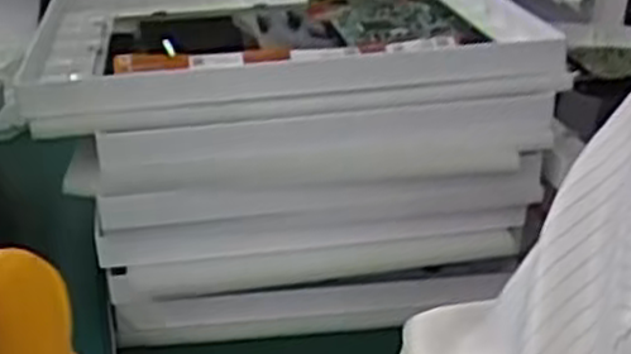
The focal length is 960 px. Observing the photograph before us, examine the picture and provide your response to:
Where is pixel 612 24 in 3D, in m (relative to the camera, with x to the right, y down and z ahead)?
(0.660, -0.339, 2.158)

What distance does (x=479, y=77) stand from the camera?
497 millimetres

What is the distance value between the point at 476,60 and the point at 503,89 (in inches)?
0.89

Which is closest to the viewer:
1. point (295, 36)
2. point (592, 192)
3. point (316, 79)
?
point (592, 192)

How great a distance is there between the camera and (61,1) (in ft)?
2.041

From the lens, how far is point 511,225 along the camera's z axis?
1.809ft

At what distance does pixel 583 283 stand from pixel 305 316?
280mm

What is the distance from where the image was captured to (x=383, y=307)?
22.41 inches

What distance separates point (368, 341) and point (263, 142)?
157mm

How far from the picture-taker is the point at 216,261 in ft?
1.729

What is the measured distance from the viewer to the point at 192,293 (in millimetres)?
537

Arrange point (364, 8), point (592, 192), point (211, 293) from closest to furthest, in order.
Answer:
1. point (592, 192)
2. point (211, 293)
3. point (364, 8)

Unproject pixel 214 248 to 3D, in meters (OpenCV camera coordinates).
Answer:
(-0.055, 0.039, 0.521)

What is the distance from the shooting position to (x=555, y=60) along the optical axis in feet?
1.682

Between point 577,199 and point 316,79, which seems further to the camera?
point 316,79

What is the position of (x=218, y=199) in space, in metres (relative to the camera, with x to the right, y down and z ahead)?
(-0.051, 0.012, 0.503)

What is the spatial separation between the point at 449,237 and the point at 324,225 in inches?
2.93

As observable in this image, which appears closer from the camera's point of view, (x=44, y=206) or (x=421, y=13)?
(x=44, y=206)

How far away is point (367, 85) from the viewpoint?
492mm

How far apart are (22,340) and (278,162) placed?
14.59 inches

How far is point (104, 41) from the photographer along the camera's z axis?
0.587 metres

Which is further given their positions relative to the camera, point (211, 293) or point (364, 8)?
point (364, 8)
